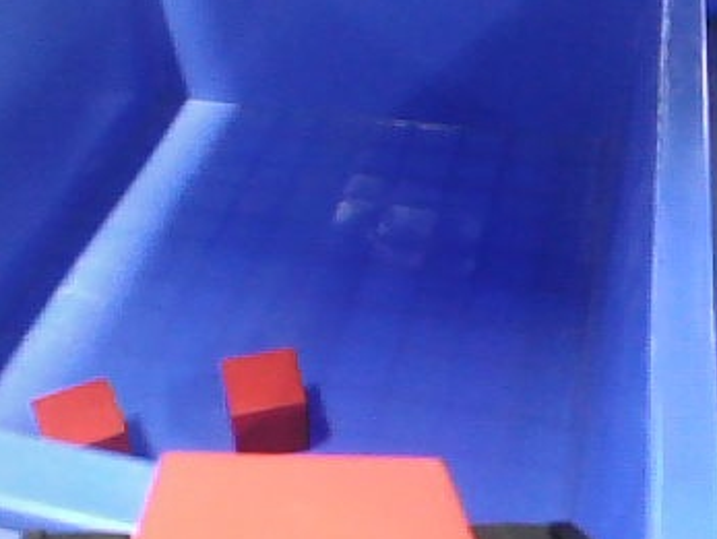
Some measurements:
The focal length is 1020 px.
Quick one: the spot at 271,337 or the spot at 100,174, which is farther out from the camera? the spot at 100,174
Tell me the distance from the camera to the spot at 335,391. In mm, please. 507 millimeters
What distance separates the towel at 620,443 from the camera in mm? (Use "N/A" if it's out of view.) N/A
